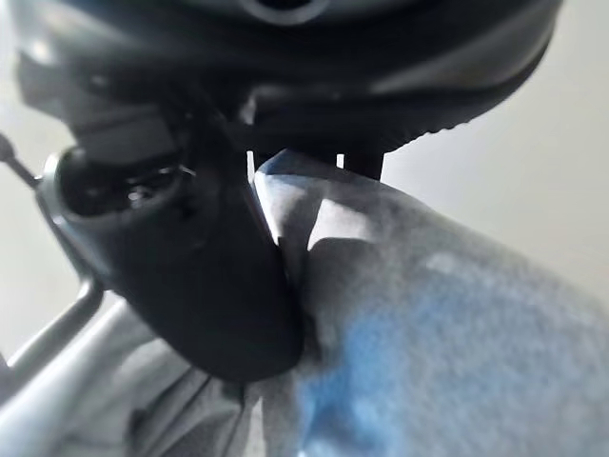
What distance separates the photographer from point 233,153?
0.199ft

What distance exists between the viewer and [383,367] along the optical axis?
0.07 metres

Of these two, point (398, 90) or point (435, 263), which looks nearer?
point (398, 90)

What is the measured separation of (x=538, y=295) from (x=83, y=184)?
0.11 m

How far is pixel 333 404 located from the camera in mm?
78

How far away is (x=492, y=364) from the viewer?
71 mm

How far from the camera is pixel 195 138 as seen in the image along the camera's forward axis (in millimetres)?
56

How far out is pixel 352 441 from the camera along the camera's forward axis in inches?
2.93

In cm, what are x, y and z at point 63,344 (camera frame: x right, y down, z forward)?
(-19.3, 8.5, 23.0)

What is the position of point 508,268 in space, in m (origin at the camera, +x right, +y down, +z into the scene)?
(0.055, 0.008, 0.078)

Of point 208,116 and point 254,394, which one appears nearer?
point 208,116

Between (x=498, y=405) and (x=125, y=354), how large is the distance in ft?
0.32

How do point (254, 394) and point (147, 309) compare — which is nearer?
point (147, 309)

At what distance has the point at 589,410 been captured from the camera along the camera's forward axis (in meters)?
0.06

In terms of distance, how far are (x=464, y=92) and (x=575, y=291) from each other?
0.190 ft

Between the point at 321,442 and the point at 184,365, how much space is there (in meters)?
0.04

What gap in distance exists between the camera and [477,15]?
5.0 cm

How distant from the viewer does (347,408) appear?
76 millimetres

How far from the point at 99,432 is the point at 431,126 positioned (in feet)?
0.40

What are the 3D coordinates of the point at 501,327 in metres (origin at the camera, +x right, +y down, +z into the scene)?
(0.050, 0.023, 0.073)

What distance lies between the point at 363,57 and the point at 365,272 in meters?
0.05
